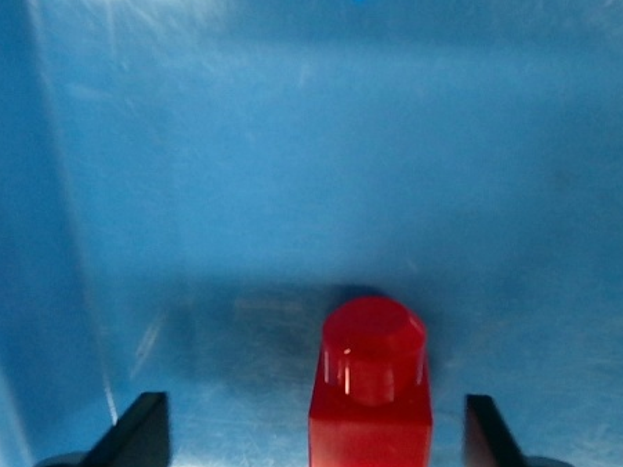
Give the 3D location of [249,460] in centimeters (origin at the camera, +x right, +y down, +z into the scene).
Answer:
(-2.2, 8.0, 19.0)

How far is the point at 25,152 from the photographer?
136 mm

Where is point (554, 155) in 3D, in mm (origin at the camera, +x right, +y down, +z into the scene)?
(60, -19, 128)

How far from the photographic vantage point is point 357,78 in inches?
4.95

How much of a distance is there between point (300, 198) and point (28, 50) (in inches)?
2.89

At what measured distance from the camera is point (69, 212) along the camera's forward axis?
5.90 inches

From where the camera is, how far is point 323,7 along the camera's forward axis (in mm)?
119

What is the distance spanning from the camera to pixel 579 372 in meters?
0.157

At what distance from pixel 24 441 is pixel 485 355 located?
0.441 ft

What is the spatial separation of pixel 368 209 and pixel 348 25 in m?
0.046

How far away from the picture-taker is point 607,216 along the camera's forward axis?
134mm

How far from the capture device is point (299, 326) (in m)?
0.161

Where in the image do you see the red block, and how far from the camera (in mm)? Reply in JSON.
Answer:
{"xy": [370, 427], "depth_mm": 135}

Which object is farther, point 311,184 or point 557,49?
point 311,184

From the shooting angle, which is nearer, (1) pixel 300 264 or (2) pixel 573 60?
(2) pixel 573 60

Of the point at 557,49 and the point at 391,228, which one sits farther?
the point at 391,228

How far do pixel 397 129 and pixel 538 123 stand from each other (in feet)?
0.112

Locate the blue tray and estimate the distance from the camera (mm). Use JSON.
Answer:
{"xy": [318, 137], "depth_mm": 133}

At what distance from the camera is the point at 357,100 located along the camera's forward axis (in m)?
0.128
